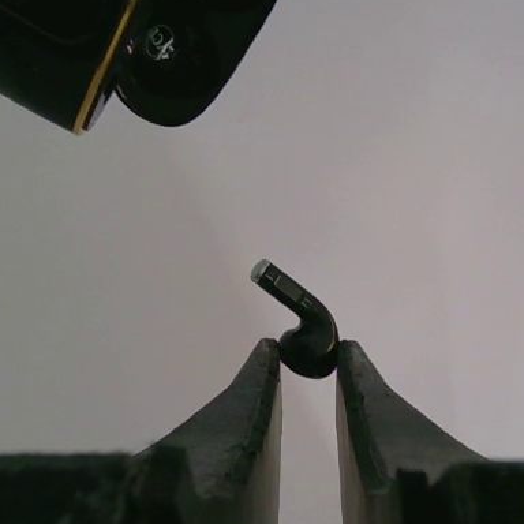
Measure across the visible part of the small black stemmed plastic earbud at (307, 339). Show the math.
Physical size ≈ 2.9 cm
Edges: (282, 270), (321, 377)
Size in pixels = √((321 - 282)² + (377 - 270)²) = 114 px
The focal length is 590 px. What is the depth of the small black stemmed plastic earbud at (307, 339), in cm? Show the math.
Depth = focal length · physical size / size in pixels = 590 · 2.9 / 114 = 15.0 cm
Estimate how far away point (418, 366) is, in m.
0.744
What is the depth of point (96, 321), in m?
0.682
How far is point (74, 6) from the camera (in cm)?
9.3
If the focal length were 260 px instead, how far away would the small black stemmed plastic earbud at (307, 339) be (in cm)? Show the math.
Depth = focal length · physical size / size in pixels = 260 · 2.9 / 114 = 6.6 cm
